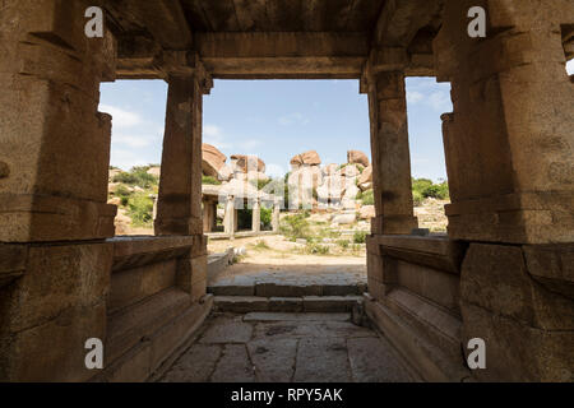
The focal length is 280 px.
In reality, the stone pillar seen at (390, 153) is forty-six centimetres wide.
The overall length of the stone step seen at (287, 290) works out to two hundred twenty-four centimetres.
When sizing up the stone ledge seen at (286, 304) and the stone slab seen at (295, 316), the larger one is the stone ledge.
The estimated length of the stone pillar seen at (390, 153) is one hundred ninety-nine centimetres.
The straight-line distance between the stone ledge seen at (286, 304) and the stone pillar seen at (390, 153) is two hundred thirty-seven centimetres.
